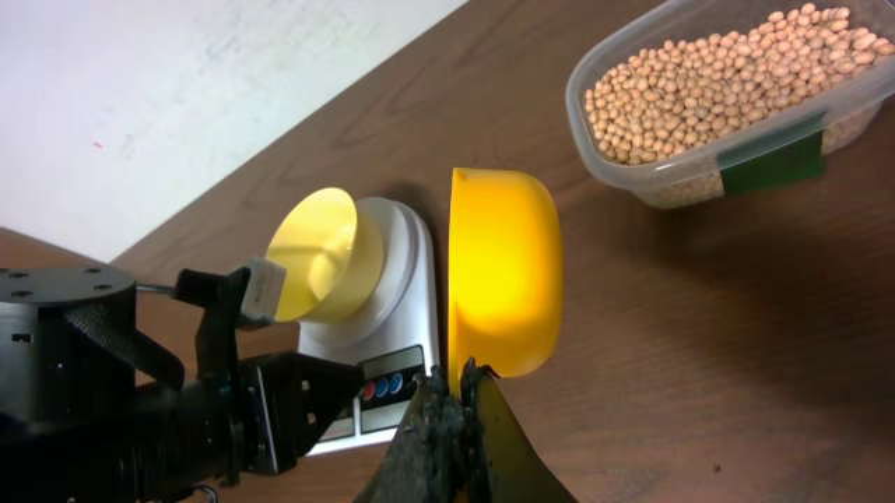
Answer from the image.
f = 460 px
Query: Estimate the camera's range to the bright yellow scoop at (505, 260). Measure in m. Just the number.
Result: 0.110
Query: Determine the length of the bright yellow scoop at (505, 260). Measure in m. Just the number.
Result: 0.055
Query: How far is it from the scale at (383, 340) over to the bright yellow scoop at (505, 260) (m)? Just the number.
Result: 0.272
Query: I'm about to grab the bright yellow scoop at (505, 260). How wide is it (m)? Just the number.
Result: 0.029
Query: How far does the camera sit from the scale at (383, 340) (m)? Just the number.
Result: 0.366
